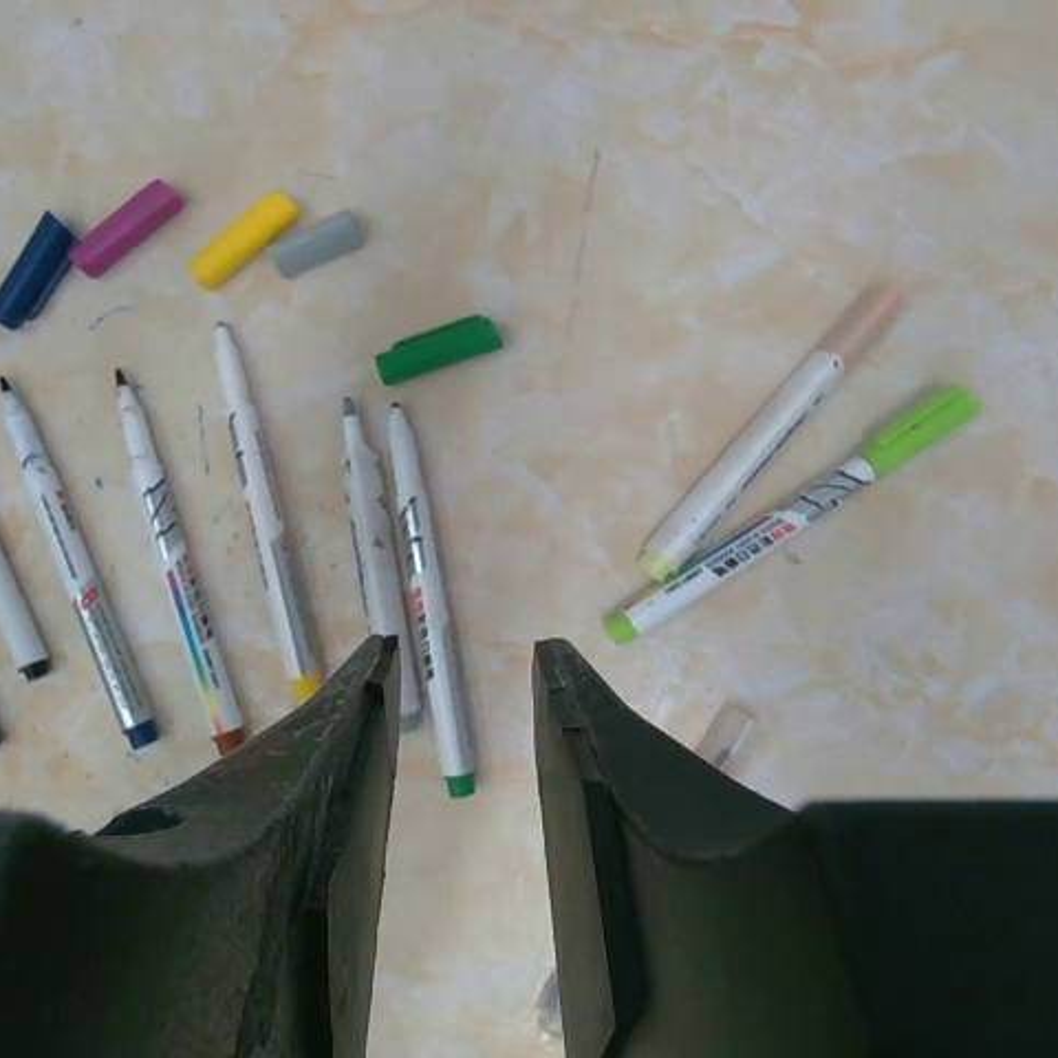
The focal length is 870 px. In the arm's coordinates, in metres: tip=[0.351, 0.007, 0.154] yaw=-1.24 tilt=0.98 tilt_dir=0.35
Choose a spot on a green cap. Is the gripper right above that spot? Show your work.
Green cap: pixel (948, 408)
Spot straight below the gripper: (486, 640)
Error right in the picture ≈ 0.150 m
Error up in the picture ≈ 0.075 m
Picture right, in the arm's axes = (cos(yaw), sin(yaw)) = (cos(-1.24), sin(-1.24)) = (0.325, -0.946)
Picture up, in the arm's axes = (-sin(yaw), cos(yaw)) = (0.946, 0.325)
Move = error right × picture right + error up × picture up = 0.150 × (0.325, -0.946) + 0.075 × (0.946, 0.325) = (0.120, -0.118) m
New position = tip + move = (0.351, 0.007) + (0.120, -0.118) = (0.471, -0.111) m
Length of the move = √(0.120² + (-0.118)²) = 0.168 m
Lined up (within 0.02 m)? 0.168 ≥ 0.02, so no
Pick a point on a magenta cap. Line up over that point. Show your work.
Magenta cap: pixel (155, 203)
Spot straight below the gripper: (486, 640)
Error right in the picture ≈ -0.113 m
Error up in the picture ≈ 0.146 m
Picture right, in the arm's axes = (cos(yaw), sin(yaw)) = (cos(-1.24), sin(-1.24)) = (0.325, -0.946)
Picture up, in the arm's axes = (-sin(yaw), cos(yaw)) = (0.946, 0.325)
Move = error right × picture right + error up × picture up = -0.113 × (0.325, -0.946) + 0.146 × (0.946, 0.325) = (0.101, 0.154) m
New position = tip + move = (0.351, 0.007) + (0.101, 0.154) = (0.452, 0.161) m
Length of the move = √(0.101² + 0.154²) = 0.184 m
Lined up already (within 0.02 m)? 0.184 ≥ 0.02, so no
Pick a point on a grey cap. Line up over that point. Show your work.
Grey cap: pixel (338, 236)
Spot straight below the gripper: (486, 640)
Error right in the picture ≈ -0.051 m
Error up in the picture ≈ 0.135 m
Picture right, in the arm's axes = (cos(yaw), sin(yaw)) = (cos(-1.24), sin(-1.24)) = (0.325, -0.946)
Picture up, in the arm's axes = (-sin(yaw), cos(yaw)) = (0.946, 0.325)
Move = error right × picture right + error up × picture up = -0.051 × (0.325, -0.946) + 0.135 × (0.946, 0.325) = (0.111, 0.092) m
New position = tip + move = (0.351, 0.007) + (0.111, 0.092) = (0.462, 0.099) m
Length of the move = √(0.111² + 0.092²) = 0.144 m
Lined up already (within 0.02 m)? 0.144 ≥ 0.02, so no
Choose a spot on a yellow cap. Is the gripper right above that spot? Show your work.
Yellow cap: pixel (274, 214)
Spot straight below the gripper: (486, 640)
Error right in the picture ≈ -0.072 m
Error up in the picture ≈ 0.142 m
Picture right, in the arm's axes = (cos(yaw), sin(yaw)) = (cos(-1.24), sin(-1.24)) = (0.325, -0.946)
Picture up, in the arm's axes = (-sin(yaw), cos(yaw)) = (0.946, 0.325)
Move = error right × picture right + error up × picture up = -0.072 × (0.325, -0.946) + 0.142 × (0.946, 0.325) = (0.111, 0.114) m
New position = tip + move = (0.351, 0.007) + (0.111, 0.114) = (0.462, 0.121) m
Length of the move = √(0.111² + 0.114²) = 0.159 m
Lined up (within 0.02 m)? 0.159 ≥ 0.02, so no
